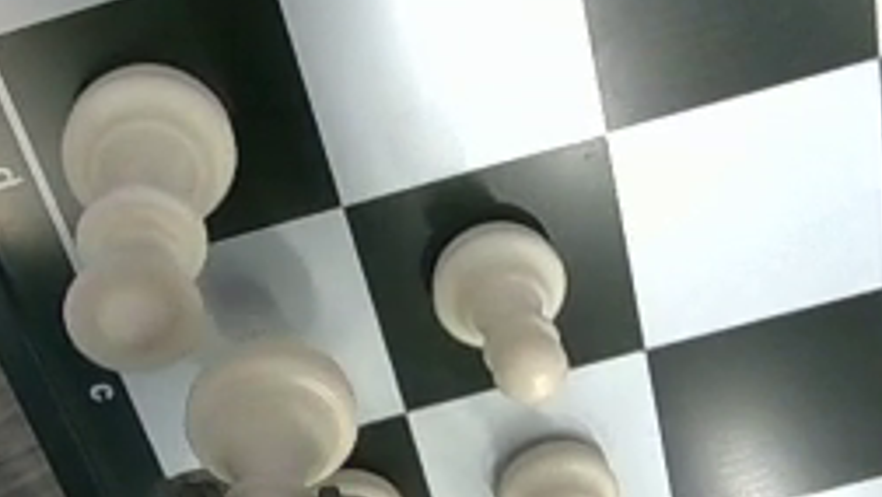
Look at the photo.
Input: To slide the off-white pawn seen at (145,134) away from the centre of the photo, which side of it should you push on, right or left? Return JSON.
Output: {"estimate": "right"}
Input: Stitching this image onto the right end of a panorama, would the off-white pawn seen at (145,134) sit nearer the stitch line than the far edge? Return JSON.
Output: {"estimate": "yes"}
